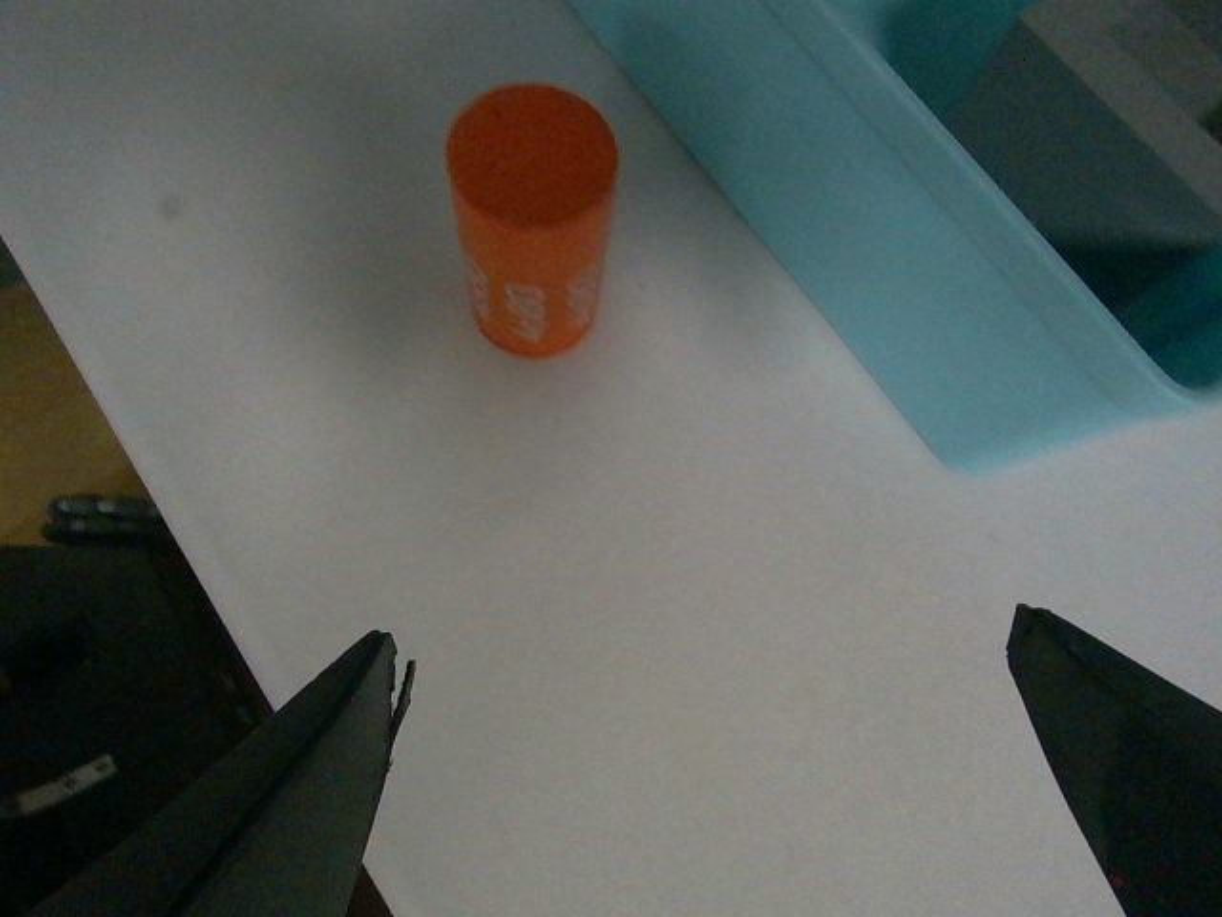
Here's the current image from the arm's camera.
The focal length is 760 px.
Teleop here, how wide is the small orange cylinder so I can set the jaws? I need it in inches. Digits only.
1.7

What is the length of the small orange cylinder at its widest or tallest, whichever is longer? I need it in inches. Digits only.
3.5

What's the distance to the small orange cylinder from the camera position? I need it in inches. Digits only.
8.1

